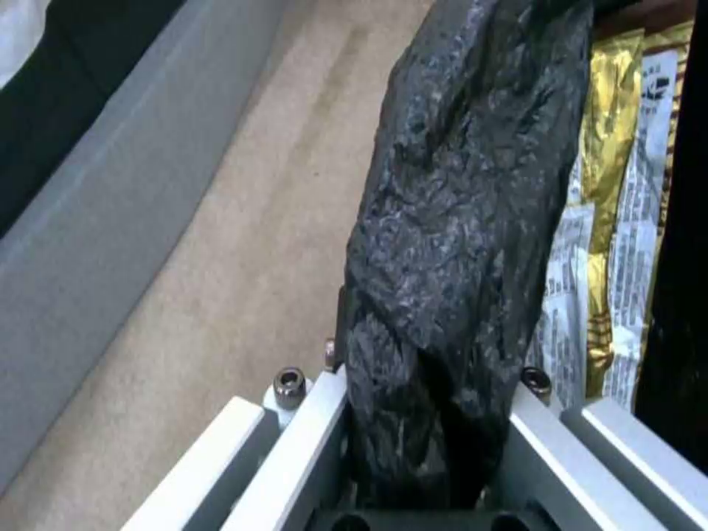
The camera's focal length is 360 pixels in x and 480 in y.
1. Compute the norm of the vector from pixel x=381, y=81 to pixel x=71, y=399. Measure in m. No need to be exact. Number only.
0.67
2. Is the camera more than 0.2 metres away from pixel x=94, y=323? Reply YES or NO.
YES
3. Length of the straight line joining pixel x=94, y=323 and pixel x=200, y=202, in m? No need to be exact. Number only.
0.22
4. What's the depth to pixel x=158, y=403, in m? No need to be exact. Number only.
0.50
